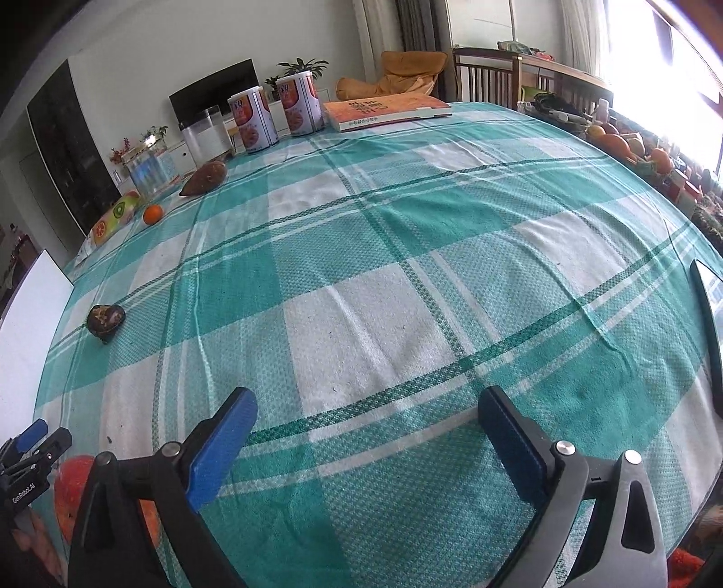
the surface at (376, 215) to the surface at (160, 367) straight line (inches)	7.6
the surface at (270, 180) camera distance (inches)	11.7
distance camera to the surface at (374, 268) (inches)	6.7
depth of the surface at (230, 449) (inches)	3.3
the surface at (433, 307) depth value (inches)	5.8
